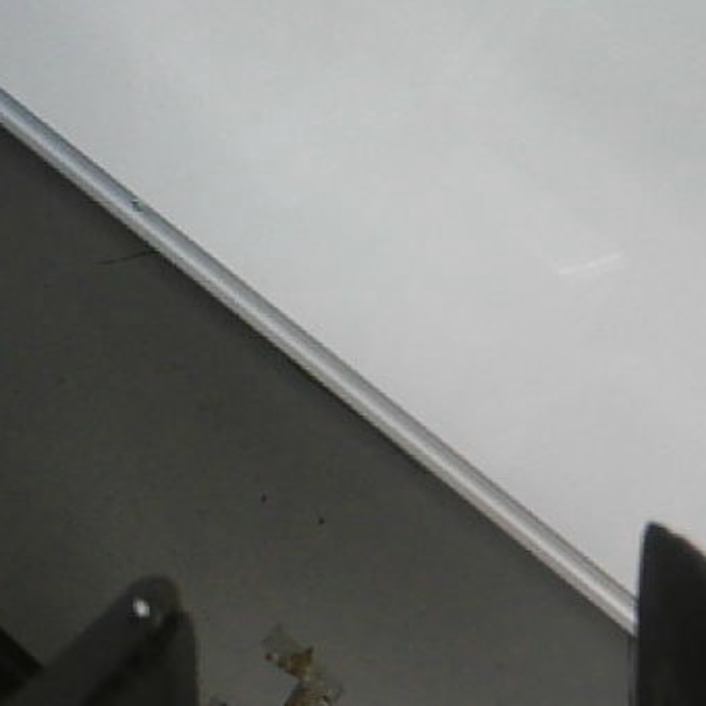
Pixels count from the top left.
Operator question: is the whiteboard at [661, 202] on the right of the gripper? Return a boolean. true
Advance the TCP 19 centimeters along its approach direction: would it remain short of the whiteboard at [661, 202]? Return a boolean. true
